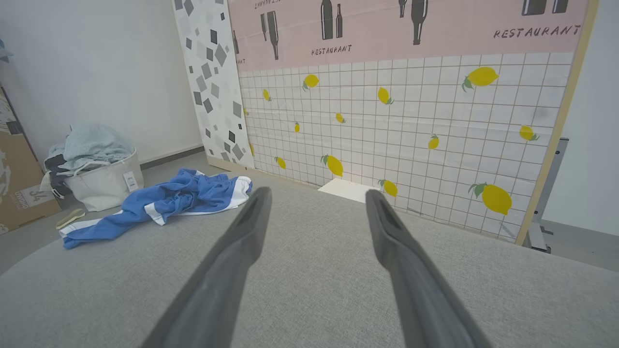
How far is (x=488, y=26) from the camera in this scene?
0.606 m

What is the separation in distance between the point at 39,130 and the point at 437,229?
209.5cm

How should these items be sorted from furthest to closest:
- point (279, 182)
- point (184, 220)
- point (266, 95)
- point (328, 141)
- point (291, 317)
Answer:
point (266, 95) → point (328, 141) → point (279, 182) → point (184, 220) → point (291, 317)

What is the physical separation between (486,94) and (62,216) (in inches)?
81.25

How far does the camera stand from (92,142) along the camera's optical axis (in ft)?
4.052

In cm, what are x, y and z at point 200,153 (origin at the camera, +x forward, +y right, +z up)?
(209.3, -95.2, 15.9)

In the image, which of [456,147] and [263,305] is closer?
[263,305]

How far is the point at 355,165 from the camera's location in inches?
39.24

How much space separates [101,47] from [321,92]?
158.8cm

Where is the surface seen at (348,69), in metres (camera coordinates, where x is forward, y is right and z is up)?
(0.872, 0.143, 0.375)

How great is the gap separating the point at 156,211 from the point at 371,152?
29.16 inches

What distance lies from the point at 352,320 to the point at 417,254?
0.647 feet

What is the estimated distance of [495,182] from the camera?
2.331 feet

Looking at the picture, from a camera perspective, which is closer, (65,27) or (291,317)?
(291,317)

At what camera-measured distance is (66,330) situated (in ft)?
0.823

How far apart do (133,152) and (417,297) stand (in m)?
1.730

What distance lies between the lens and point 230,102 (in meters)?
1.355

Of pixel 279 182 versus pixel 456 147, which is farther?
pixel 456 147

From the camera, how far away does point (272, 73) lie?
1.095 m

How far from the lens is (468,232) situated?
0.362 m

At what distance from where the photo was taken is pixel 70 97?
4.716 ft

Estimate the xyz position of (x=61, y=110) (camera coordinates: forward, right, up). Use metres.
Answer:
(1.417, -1.533, 0.379)

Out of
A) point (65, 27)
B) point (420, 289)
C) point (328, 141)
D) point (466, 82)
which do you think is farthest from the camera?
point (65, 27)
